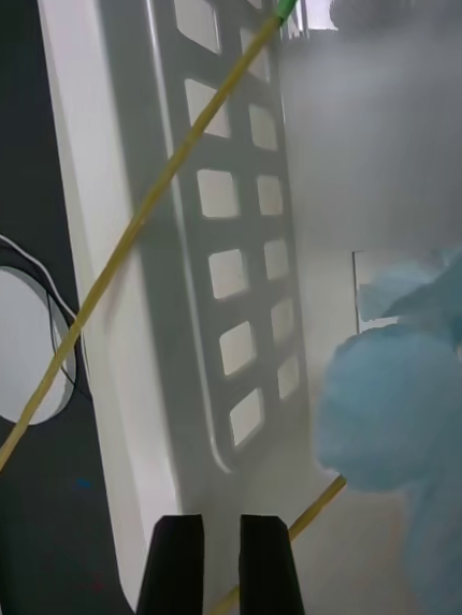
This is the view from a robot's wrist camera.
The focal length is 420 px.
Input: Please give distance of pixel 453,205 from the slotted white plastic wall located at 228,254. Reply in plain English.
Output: The slotted white plastic wall located at 228,254 lies at a distance from pixel 453,205 of about 9 cm.
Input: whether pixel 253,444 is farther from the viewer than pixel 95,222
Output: Yes.
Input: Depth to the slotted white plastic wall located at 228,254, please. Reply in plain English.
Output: The camera is separated from the slotted white plastic wall located at 228,254 by 13 cm.
